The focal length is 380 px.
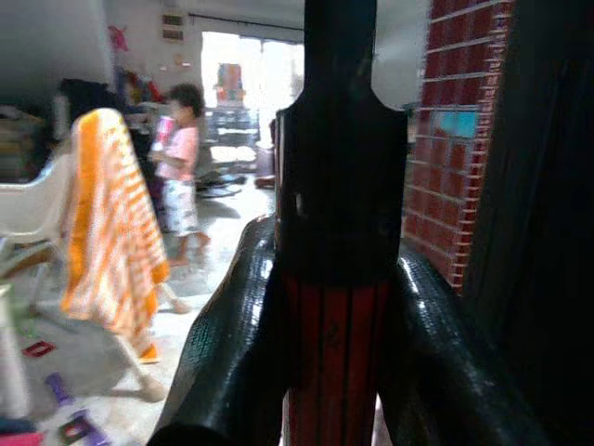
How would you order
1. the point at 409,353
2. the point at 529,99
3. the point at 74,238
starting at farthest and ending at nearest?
the point at 74,238, the point at 529,99, the point at 409,353

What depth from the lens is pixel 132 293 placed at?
1151 mm

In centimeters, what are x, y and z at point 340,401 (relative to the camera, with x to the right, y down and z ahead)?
(0.7, 3.3, 7.0)

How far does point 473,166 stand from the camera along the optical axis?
584 mm

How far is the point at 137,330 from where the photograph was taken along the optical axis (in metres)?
1.19

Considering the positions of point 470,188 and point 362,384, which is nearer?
point 362,384

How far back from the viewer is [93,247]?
1041 millimetres

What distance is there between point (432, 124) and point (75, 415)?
3.796ft

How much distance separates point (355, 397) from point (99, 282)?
1.14 meters

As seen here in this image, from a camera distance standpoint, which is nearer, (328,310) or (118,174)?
(328,310)

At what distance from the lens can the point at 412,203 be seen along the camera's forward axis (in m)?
0.72

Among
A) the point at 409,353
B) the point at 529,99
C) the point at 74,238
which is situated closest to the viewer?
the point at 409,353

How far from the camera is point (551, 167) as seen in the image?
2.017ft

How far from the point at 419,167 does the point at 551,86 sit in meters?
0.23

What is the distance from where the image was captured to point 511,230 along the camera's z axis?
2.088 feet

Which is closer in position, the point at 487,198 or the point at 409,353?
the point at 409,353

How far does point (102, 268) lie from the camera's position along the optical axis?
3.486 feet

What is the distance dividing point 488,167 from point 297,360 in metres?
0.60

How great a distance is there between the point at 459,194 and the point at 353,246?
60.3 cm

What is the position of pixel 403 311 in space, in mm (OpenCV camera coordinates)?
(17, 15, 62)

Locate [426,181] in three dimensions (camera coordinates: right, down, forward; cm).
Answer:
(23.0, -7.9, 68.3)

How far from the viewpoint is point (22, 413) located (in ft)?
3.27
